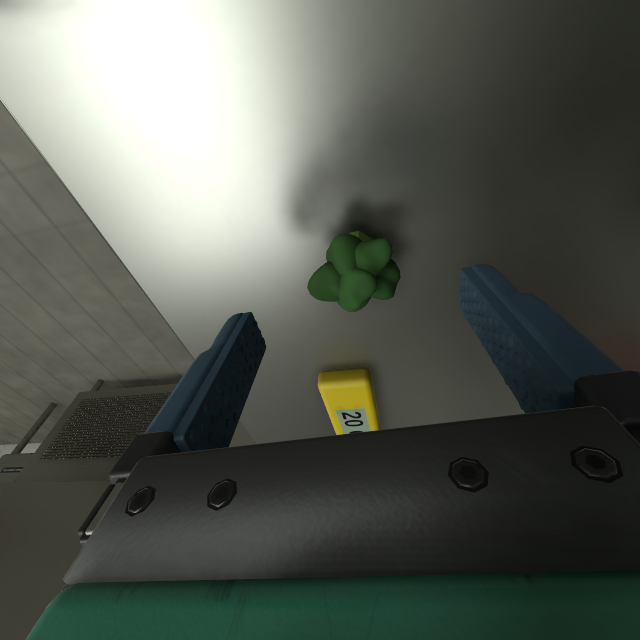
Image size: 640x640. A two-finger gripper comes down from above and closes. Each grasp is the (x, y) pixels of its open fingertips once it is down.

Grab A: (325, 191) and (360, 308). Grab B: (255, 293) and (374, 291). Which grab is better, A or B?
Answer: A

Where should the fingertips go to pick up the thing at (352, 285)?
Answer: [[288, 260], [421, 252]]

